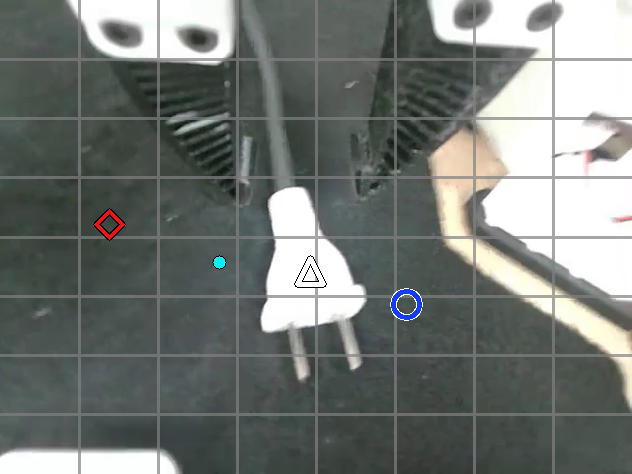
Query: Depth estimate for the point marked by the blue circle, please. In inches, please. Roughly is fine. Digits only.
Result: 5
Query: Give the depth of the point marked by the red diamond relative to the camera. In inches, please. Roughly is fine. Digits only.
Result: 5
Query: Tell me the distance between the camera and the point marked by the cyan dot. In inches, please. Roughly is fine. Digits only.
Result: 5
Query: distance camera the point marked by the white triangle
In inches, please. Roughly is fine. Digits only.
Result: 5
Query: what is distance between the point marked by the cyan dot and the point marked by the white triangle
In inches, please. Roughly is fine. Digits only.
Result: 1
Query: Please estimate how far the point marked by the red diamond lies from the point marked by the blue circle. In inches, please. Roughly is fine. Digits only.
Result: 3
